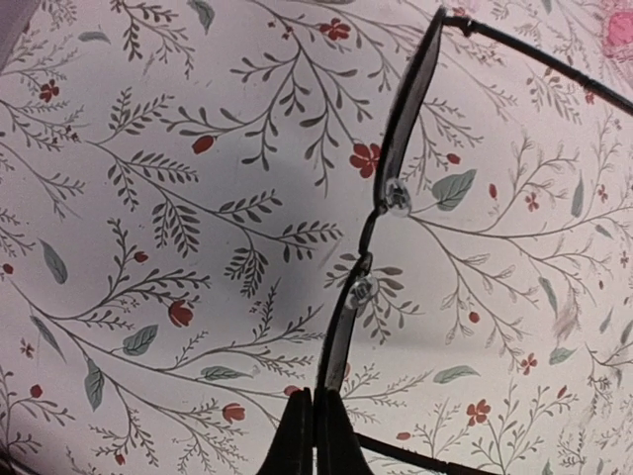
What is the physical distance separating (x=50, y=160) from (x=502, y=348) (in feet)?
0.900

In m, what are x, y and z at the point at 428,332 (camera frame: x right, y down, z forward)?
(0.060, 0.052, 0.164)

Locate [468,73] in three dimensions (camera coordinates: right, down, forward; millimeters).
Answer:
(92, -95, 172)

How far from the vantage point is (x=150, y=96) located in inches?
5.73

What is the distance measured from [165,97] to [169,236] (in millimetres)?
69

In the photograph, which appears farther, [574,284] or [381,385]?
[574,284]

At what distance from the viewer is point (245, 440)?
0.149 metres

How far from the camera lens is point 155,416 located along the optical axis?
142 mm

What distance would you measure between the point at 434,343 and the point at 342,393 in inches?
2.16

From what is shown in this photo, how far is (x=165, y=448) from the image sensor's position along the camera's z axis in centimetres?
14.2

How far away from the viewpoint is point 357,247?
159mm

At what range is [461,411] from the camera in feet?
0.550

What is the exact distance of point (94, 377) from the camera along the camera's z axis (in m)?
0.138

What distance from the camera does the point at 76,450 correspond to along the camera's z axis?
0.438 feet

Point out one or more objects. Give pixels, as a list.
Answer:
- sunglasses (397, 148)

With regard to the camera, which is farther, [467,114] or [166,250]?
[467,114]

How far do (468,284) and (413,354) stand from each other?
0.157 feet
